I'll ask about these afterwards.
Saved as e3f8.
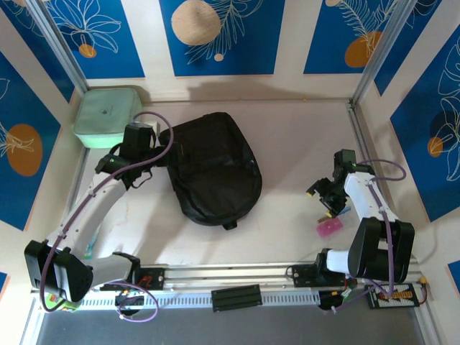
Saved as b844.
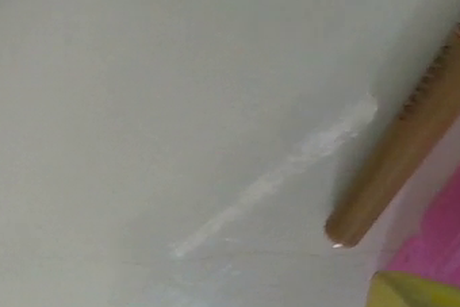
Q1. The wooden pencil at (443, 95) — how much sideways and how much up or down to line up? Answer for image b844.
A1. Shift 2.4 in right and 0.8 in up.

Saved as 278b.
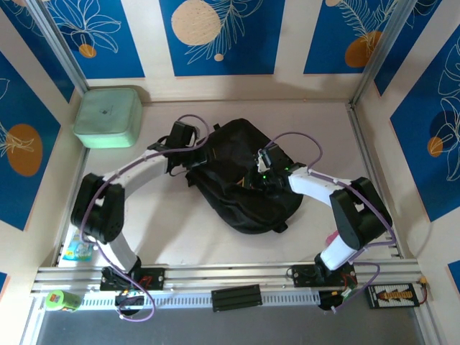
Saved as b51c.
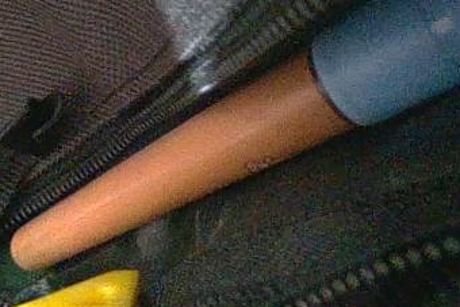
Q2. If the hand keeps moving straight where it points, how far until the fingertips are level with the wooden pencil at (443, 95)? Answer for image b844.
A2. Roughly 1.6 in.

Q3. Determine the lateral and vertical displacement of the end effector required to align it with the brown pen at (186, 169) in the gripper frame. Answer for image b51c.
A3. 0.0 in right and 1.1 in up in the end effector's frame.

